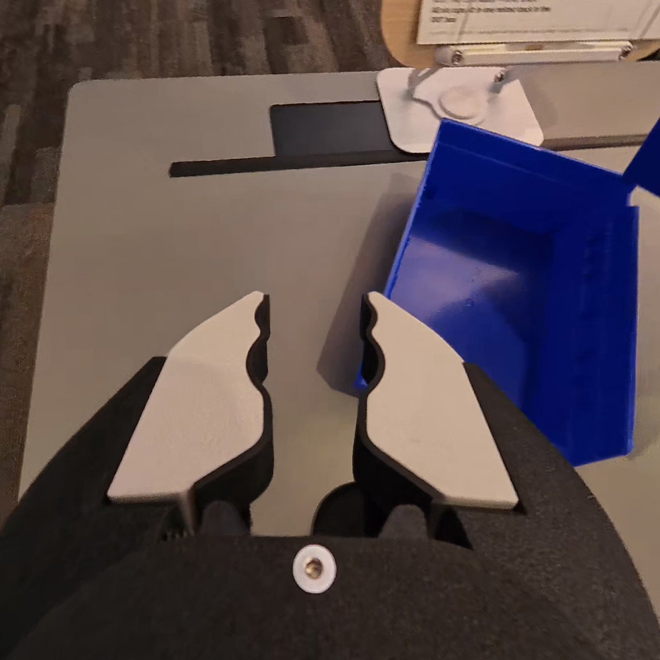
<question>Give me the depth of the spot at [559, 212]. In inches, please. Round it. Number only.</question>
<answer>17</answer>
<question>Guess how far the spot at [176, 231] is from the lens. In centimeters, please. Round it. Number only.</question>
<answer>42</answer>
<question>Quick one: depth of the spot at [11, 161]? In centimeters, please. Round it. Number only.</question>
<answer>126</answer>
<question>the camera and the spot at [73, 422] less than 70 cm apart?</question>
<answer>Yes</answer>
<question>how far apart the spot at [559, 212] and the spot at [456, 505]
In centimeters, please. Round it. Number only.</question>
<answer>47</answer>
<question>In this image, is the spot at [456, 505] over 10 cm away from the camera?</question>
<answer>No</answer>
